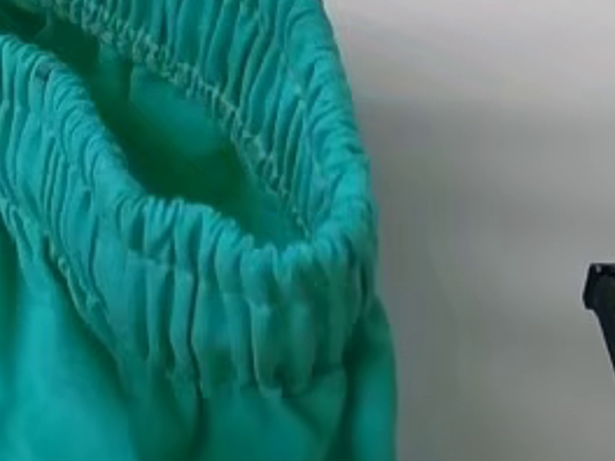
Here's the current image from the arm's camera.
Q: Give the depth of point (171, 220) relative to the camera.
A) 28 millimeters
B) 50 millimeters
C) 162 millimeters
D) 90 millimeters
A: D)
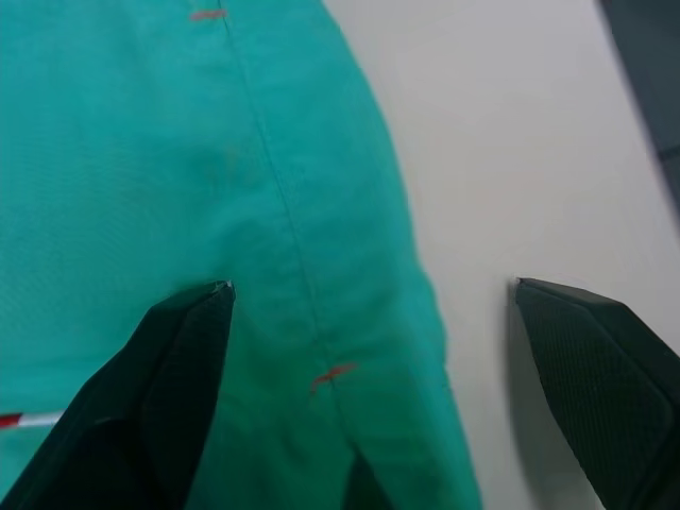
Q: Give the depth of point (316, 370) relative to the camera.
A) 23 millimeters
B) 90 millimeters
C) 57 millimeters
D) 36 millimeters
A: B)
